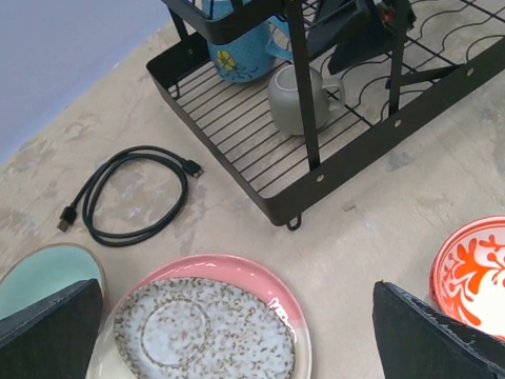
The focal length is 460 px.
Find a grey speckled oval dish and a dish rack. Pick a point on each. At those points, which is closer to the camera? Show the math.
Grey speckled oval dish: at (203, 340), depth ≈ 41.3 cm
Dish rack: at (491, 11), depth ≈ 54.5 cm
Depths: 41.3 < 54.5
Answer: grey speckled oval dish
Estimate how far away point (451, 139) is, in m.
0.486
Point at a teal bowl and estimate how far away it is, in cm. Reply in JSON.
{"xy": [60, 265], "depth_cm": 45.0}
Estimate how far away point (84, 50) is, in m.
0.658
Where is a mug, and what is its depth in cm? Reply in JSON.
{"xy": [283, 100], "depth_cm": 47.6}
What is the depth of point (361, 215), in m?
0.462
